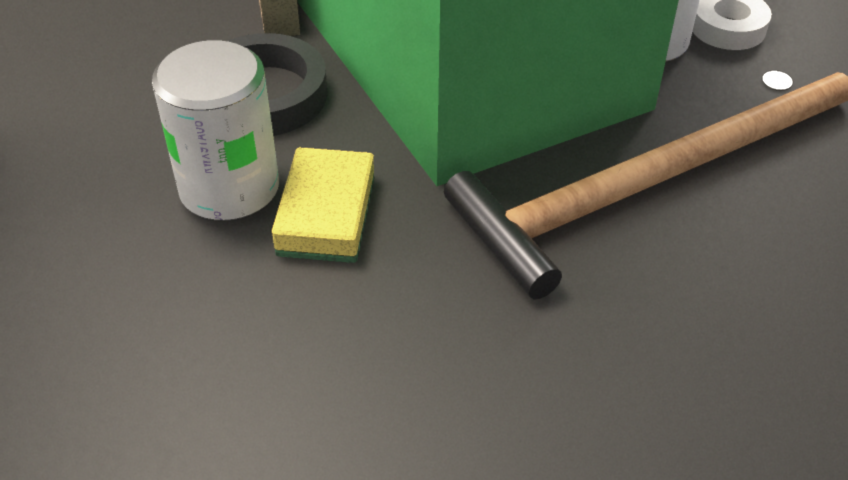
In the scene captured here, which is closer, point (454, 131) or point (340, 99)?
point (454, 131)

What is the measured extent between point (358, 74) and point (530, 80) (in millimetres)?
171

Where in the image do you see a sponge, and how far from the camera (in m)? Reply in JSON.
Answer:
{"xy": [324, 205], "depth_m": 0.701}

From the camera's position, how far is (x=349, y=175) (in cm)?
72.2

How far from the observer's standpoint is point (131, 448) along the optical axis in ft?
1.96

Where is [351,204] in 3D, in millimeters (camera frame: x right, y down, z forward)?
(-51, -25, 702)

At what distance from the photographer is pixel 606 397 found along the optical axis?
622 mm

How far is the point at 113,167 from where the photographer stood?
2.510 ft

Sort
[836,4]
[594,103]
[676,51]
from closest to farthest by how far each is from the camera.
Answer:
[594,103] < [676,51] < [836,4]

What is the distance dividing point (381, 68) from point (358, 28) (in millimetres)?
43

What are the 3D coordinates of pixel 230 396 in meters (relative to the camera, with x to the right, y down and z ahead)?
(-0.120, 0.097, 0.622)

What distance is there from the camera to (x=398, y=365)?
639mm

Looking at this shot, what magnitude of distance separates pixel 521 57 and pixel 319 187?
0.17 metres

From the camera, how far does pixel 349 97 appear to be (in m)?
0.82

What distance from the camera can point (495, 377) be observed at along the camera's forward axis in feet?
2.08

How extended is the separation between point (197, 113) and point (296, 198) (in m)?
0.10

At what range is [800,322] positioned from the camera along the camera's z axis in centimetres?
66.4

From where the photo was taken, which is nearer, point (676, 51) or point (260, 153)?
point (260, 153)
